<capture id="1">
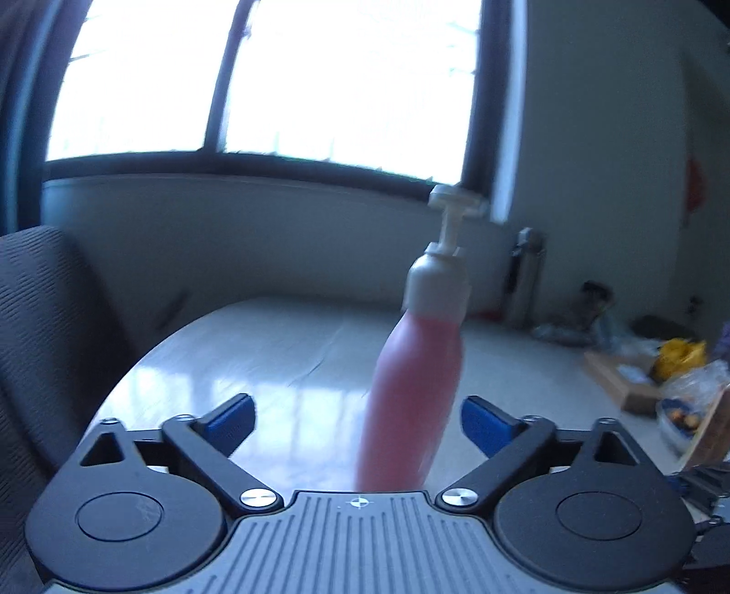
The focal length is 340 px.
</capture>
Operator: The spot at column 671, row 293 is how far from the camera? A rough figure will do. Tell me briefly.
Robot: Its depth is about 0.91 m.
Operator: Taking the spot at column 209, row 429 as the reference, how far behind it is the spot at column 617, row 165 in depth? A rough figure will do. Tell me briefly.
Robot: It's 0.68 m deeper.
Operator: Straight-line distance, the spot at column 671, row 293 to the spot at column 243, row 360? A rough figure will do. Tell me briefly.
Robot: That's roughly 1.31 m.
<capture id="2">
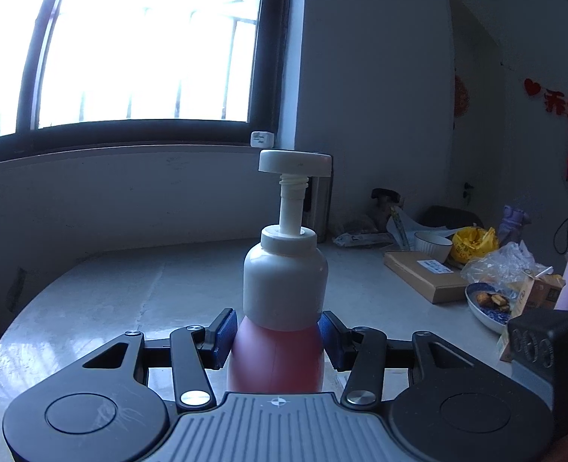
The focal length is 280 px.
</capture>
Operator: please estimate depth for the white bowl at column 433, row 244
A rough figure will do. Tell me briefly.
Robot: About 0.69 m from the camera.
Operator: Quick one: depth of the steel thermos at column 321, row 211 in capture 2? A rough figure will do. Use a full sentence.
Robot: The steel thermos at column 321, row 211 in capture 2 sits about 0.81 m away.
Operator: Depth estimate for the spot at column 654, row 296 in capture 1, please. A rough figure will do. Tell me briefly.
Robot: Roughly 0.91 m from the viewpoint.
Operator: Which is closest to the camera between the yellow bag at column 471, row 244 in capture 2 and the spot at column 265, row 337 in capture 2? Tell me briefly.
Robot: The spot at column 265, row 337 in capture 2.
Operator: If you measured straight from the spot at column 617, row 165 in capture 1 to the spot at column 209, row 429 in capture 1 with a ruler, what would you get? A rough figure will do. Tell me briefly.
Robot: It's about 1.14 m.
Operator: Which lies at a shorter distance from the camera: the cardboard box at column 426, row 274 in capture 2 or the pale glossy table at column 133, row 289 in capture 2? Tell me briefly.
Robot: The nearer one is the pale glossy table.
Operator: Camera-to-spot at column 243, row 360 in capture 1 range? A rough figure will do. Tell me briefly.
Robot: 0.50 m, roughly.
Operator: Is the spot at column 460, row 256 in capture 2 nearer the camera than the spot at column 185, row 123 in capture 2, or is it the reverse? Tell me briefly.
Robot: Looks like the spot at column 460, row 256 in capture 2.
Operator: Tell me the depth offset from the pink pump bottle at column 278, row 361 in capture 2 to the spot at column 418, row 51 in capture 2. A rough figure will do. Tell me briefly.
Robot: Looks like 0.77 m.
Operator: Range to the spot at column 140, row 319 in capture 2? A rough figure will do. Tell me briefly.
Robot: It's 0.39 m away.
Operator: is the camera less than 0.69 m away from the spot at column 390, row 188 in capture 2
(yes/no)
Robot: No
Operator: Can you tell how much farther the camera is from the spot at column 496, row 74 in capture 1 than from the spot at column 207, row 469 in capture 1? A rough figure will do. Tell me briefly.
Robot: 0.72 m, approximately.
